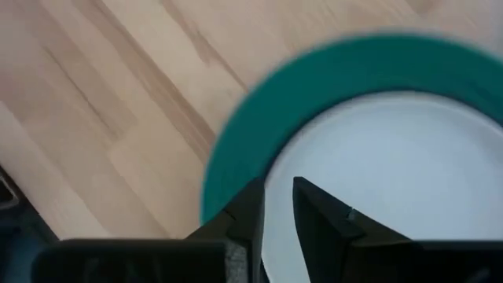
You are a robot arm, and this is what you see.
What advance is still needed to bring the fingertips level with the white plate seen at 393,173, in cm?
About 8.0 cm along the axis.
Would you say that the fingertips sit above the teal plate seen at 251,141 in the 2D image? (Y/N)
N.
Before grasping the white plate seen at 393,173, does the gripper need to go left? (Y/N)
N
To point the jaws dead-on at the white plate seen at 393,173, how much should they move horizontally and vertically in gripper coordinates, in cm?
Move 9.8 cm right and 3.5 cm down.
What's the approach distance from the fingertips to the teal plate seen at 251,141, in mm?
92 mm forward.
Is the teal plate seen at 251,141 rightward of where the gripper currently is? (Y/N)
N
